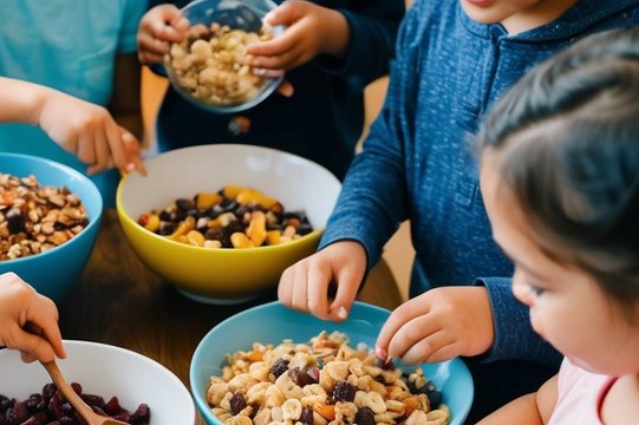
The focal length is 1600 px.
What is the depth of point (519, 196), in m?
1.063
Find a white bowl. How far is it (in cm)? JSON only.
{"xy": [30, 380], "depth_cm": 142.1}
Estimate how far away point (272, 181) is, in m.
1.745
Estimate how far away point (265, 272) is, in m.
1.560
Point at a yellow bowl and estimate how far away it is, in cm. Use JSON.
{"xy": [216, 177], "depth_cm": 175.5}
